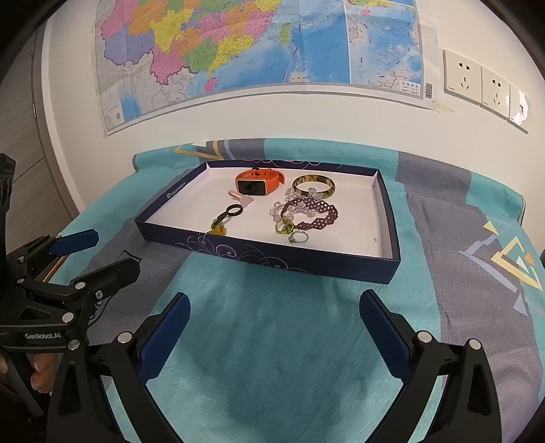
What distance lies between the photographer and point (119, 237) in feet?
0.837

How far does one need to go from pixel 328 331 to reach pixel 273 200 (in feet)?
0.612

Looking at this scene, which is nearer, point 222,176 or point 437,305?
point 437,305

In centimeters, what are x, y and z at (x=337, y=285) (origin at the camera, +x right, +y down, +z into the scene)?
(5.5, 4.3, 17.1)

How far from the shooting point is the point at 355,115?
0.996ft

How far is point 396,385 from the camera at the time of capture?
0.315ft

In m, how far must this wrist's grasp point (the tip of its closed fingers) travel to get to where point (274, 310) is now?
0.038

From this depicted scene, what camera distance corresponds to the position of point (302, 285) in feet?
0.573

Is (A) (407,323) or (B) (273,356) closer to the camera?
(A) (407,323)

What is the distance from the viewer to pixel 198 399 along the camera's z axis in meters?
0.104

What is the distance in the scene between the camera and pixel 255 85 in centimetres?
32.1

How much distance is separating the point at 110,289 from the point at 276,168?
0.944 feet

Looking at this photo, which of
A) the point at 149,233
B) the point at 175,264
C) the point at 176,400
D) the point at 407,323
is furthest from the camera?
the point at 149,233

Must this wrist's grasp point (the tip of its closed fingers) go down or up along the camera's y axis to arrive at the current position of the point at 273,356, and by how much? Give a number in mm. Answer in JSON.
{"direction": "down", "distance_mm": 48}

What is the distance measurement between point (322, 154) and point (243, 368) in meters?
0.349

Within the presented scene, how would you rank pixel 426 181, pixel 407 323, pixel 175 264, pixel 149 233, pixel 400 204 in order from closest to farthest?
pixel 407 323
pixel 175 264
pixel 149 233
pixel 400 204
pixel 426 181

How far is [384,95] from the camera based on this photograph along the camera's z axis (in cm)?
25.9

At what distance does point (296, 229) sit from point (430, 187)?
28.9 cm

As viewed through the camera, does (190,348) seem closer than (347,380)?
No

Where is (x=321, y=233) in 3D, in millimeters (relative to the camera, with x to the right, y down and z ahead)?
(51, -2, 221)

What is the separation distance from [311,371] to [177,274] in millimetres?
154

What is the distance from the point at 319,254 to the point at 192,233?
12.3 centimetres

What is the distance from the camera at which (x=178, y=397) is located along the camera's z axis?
0.340ft

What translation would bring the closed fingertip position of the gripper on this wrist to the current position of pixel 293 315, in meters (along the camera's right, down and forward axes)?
(0.014, 0.026, 0.024)

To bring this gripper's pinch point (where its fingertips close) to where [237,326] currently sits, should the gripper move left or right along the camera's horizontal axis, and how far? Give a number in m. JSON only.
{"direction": "left", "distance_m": 0.029}

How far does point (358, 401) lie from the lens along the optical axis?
9.5 centimetres

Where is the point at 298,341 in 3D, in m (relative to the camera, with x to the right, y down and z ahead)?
(0.018, 0.077, 0.136)
